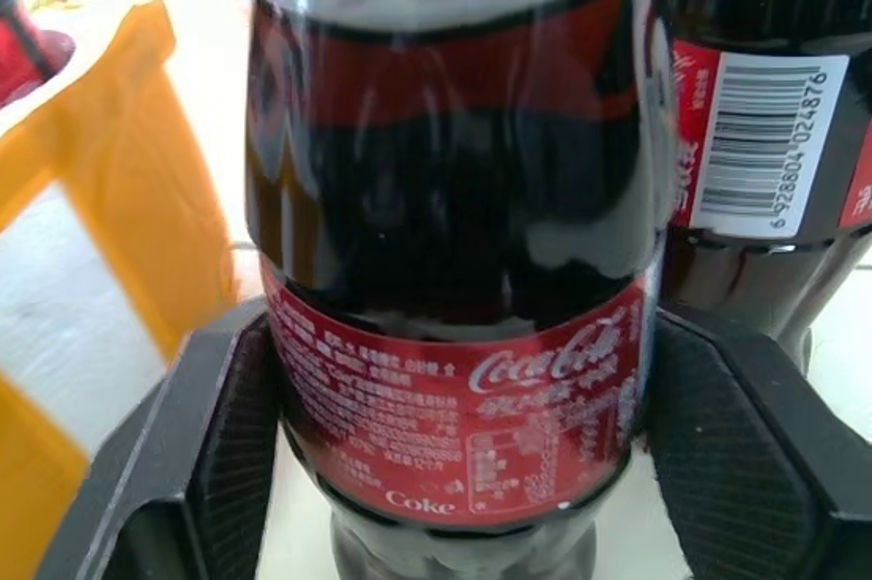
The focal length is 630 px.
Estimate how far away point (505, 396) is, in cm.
6.5
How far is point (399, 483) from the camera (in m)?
0.07
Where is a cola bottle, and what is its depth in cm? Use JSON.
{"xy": [450, 289], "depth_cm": 6.0}
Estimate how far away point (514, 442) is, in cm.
6.8
